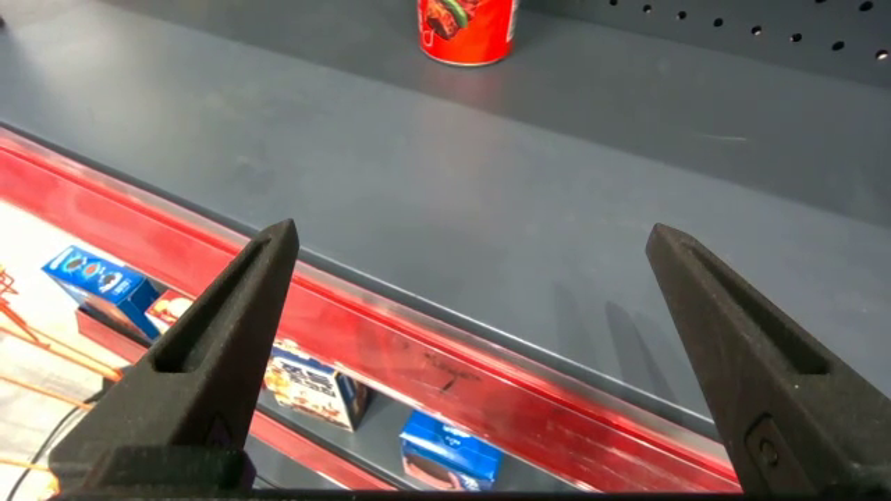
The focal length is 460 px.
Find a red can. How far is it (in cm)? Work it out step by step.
Position in the image: (465, 27)
Endpoints: (421, 32), (513, 32)
Size in pixels = 513 - 421 = 92 px
Actual size ≈ 6.0 cm
Distance from the camera = focal length * actual size / size in pixels = 460 * 6.0 / 92 = 30.0 cm
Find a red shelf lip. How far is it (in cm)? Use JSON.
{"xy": [614, 450], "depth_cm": 16.0}
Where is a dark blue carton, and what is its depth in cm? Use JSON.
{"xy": [450, 459], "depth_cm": 40.4}
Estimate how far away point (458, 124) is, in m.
0.26
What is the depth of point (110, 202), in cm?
21.4
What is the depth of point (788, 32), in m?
0.33
